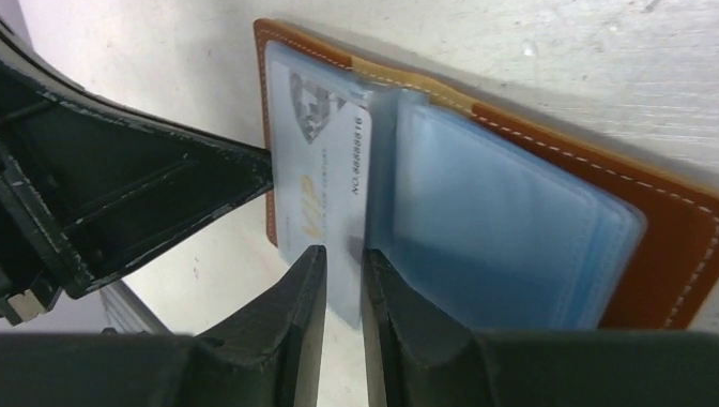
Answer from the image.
The surface at (x=159, y=312) lies at roughly 46.2 cm from the camera.
The estimated depth of the surface at (x=592, y=194) from the camera is 9.7 cm.
The camera is separated from the surface at (x=177, y=351) by 3.5 cm.
From where the picture was taken, the surface at (x=511, y=42) is about 10.9 cm away.
A string stretched from the surface at (x=159, y=312) to the surface at (x=177, y=351) would measure 47.6 cm.
The camera is separated from the surface at (x=412, y=191) by 13.5 cm.
